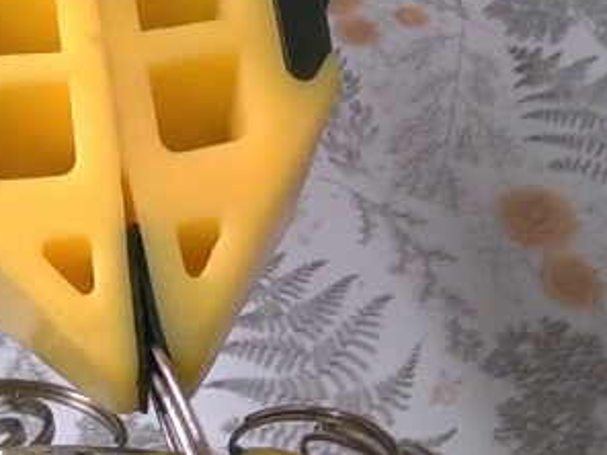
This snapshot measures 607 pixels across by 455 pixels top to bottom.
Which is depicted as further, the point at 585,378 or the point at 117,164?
the point at 585,378

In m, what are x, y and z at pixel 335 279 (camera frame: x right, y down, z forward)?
(0.015, 0.026, 0.408)

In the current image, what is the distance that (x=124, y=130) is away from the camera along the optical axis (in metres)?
0.082

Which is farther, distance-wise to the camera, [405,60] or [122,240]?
[405,60]

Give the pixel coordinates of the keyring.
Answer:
(175, 408)

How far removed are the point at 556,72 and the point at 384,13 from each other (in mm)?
117

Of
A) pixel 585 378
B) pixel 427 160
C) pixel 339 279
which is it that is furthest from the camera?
pixel 427 160

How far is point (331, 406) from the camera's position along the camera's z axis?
36.5 centimetres

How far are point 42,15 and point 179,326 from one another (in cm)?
3.7

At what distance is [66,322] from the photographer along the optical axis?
0.079 m

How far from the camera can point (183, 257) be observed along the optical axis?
0.279 ft

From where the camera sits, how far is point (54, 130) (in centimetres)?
8.5

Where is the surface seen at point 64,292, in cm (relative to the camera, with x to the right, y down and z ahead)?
(-2.4, 0.7, 7.9)

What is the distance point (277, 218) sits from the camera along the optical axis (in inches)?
3.51

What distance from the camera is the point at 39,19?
0.276 ft

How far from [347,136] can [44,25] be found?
15.32 inches

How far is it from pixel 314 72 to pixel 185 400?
0.038 metres

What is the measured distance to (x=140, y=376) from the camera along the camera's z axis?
81mm
